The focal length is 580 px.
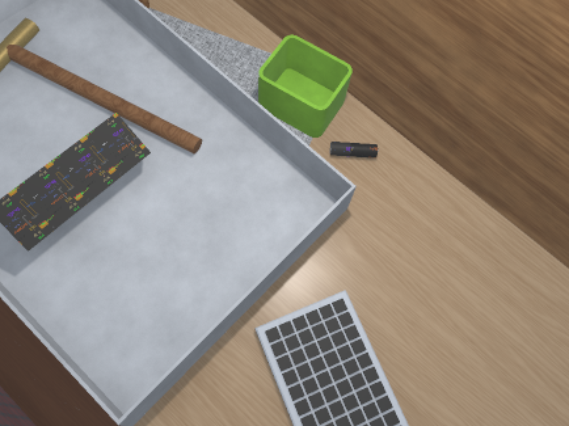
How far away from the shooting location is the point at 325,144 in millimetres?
882

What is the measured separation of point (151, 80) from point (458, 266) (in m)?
0.54

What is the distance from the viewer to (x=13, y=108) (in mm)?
874

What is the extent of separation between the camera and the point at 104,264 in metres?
0.79

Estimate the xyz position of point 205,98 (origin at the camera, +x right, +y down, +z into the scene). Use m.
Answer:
(-0.121, -0.175, 0.897)

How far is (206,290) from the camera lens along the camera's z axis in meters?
0.79

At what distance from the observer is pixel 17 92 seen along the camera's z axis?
0.88m

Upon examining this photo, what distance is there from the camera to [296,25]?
1.31 meters

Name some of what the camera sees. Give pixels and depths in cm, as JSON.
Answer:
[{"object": "hammer", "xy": [78, 85], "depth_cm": 86.6}, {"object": "box", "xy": [70, 181], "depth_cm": 75.7}, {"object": "battery", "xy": [353, 150], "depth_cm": 85.9}]

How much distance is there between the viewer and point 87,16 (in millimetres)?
944

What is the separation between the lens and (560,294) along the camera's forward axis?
2.659 feet

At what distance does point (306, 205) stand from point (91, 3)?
0.49m

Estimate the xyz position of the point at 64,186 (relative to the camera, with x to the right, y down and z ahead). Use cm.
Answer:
(-27.6, -3.4, 75.5)

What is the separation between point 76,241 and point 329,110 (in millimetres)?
392
